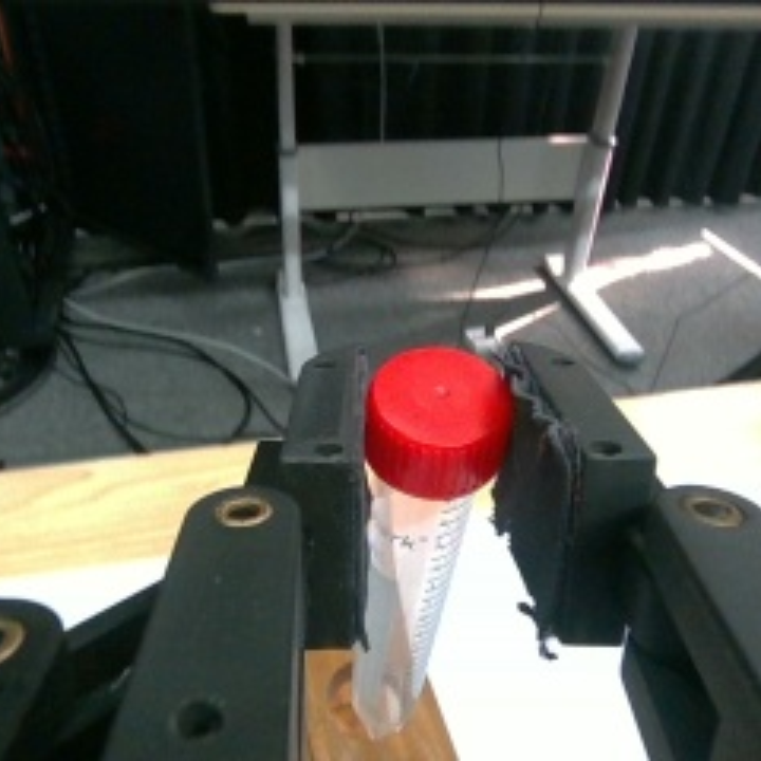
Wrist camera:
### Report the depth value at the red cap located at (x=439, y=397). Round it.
about 9cm

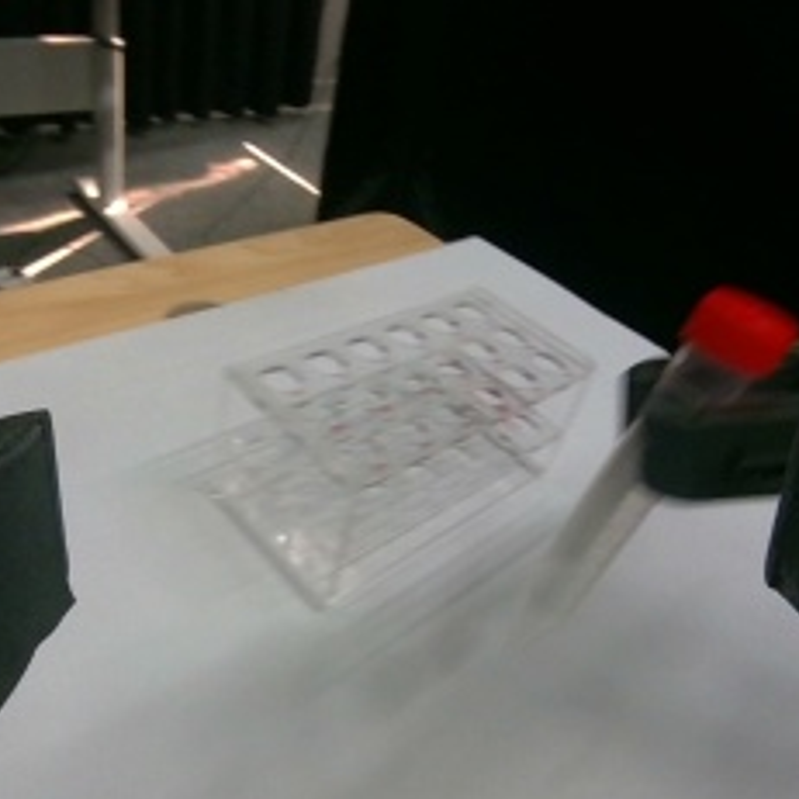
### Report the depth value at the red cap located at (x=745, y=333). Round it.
about 16cm

